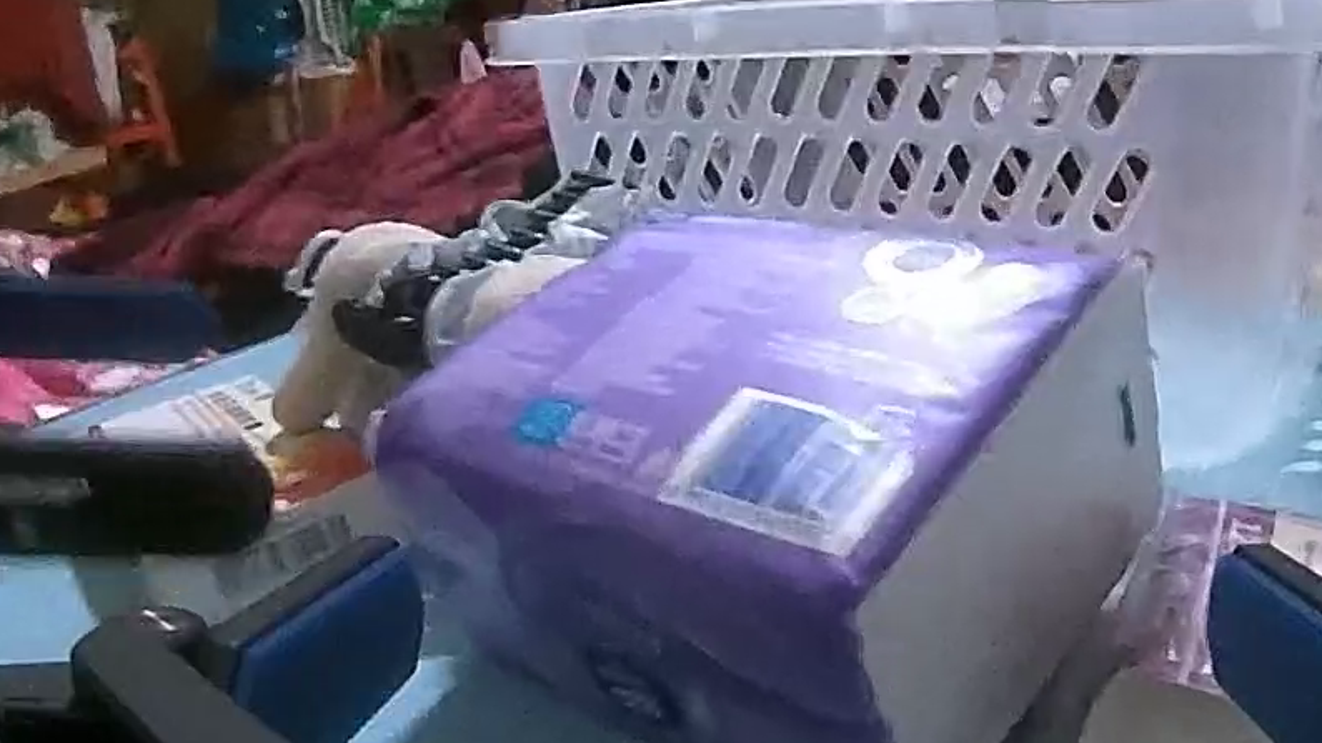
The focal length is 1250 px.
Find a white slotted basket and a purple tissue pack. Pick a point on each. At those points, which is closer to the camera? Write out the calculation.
White slotted basket: pixel (1181, 119), depth ≈ 30.0 cm
Purple tissue pack: pixel (793, 495), depth ≈ 17.9 cm
Comparison: 17.9 < 30.0
Closer to the camera: purple tissue pack
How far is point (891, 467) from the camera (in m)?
0.180
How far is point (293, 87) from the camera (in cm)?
326.3
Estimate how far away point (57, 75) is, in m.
2.953
